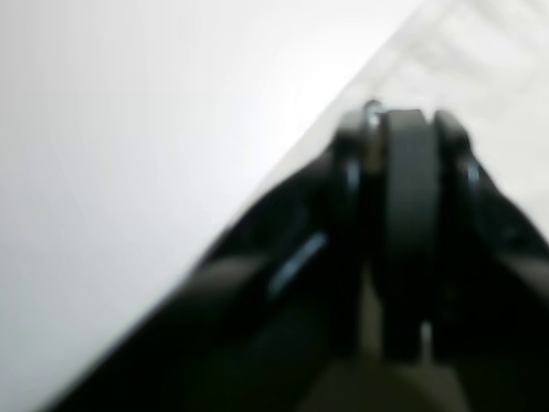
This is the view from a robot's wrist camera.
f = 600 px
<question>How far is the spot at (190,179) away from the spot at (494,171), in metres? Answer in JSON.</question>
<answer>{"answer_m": 0.147}</answer>
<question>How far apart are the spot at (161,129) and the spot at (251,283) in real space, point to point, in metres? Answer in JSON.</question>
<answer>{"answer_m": 0.200}</answer>
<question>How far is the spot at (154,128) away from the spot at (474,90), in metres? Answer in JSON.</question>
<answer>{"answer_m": 0.160}</answer>
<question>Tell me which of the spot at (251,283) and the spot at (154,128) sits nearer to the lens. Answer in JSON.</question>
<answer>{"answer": "spot at (251,283)"}</answer>
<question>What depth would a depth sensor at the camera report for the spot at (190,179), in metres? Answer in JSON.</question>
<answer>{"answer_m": 0.265}</answer>
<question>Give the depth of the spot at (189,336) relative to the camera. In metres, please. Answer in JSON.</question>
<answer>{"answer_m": 0.069}</answer>
